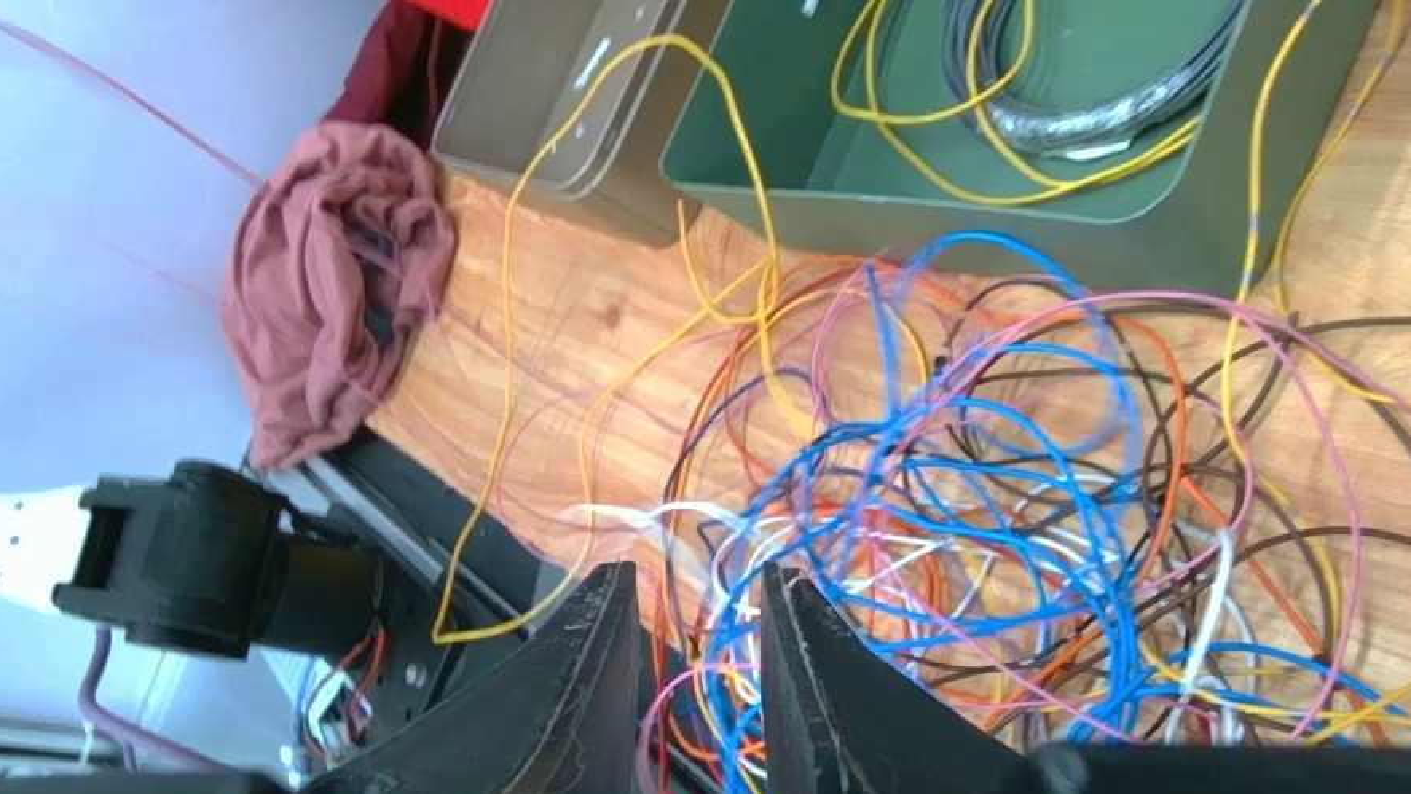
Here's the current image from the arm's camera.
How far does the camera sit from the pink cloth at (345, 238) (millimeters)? 635mm
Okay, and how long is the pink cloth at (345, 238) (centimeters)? 21cm
